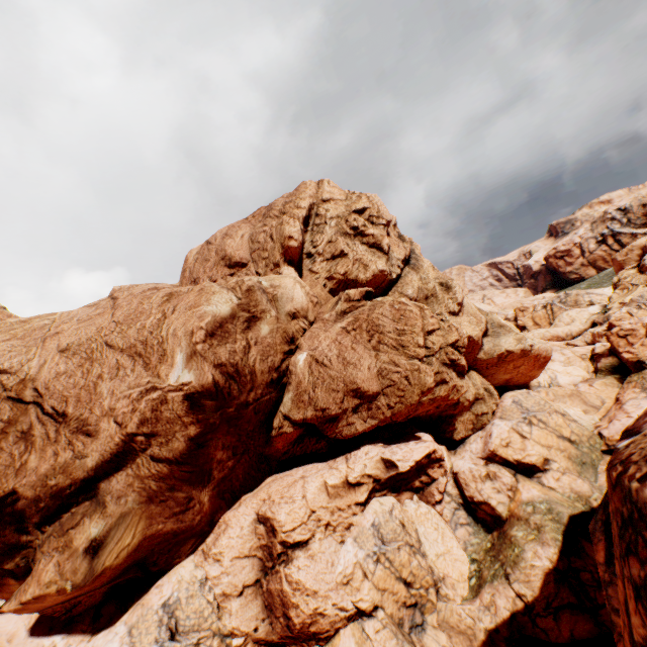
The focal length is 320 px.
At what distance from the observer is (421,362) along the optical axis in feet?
72.0

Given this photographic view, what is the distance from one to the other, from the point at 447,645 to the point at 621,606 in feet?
50.6

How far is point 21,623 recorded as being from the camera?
15836mm

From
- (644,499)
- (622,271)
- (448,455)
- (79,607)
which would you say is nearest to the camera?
(644,499)

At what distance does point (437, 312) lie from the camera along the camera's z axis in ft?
85.1

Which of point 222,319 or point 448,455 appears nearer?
point 222,319

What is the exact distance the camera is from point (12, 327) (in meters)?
18.2

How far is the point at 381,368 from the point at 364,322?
11.5 ft

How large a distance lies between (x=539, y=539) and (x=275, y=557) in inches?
590

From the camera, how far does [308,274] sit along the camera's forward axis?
27.8 m

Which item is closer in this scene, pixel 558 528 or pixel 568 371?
pixel 558 528

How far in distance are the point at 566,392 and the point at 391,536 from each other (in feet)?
66.1

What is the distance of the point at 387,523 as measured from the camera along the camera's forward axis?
19656mm

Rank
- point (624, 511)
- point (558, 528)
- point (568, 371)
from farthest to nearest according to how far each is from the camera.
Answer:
point (568, 371), point (558, 528), point (624, 511)

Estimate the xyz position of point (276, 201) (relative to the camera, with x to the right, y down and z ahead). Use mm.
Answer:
(-4550, -11791, 31312)

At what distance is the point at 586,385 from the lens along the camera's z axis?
2953 cm

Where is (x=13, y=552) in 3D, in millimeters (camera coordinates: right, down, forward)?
(-14128, 10440, 14750)

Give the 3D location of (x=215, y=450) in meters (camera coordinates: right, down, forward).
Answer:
(-6.00, 7.07, 18.02)

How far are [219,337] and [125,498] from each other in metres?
8.57

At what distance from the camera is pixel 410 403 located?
21.3m

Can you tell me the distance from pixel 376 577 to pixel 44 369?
2033 cm

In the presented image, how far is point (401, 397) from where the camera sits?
842 inches

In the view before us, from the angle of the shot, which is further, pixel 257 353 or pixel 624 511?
pixel 257 353
